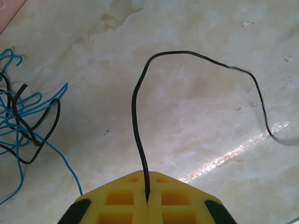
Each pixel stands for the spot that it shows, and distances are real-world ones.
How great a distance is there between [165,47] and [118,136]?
4.11 inches

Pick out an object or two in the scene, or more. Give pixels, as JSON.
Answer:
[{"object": "black cable", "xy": [134, 107]}]

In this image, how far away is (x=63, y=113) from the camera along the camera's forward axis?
199 millimetres

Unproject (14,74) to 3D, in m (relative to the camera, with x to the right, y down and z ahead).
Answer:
(-0.146, -0.043, 0.201)

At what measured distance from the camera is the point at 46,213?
20.4 centimetres

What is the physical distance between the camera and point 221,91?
18.6 centimetres

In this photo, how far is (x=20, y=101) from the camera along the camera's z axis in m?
0.201

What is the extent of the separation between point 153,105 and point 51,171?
134 mm

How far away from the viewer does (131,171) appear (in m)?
0.195

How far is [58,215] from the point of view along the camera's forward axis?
0.203 meters

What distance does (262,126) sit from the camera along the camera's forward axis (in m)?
0.184

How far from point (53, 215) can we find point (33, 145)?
0.269ft

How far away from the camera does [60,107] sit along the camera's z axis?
19.9 centimetres

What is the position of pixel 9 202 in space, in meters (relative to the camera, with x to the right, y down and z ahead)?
(-0.155, 0.101, 0.207)

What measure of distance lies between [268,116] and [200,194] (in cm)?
15.6
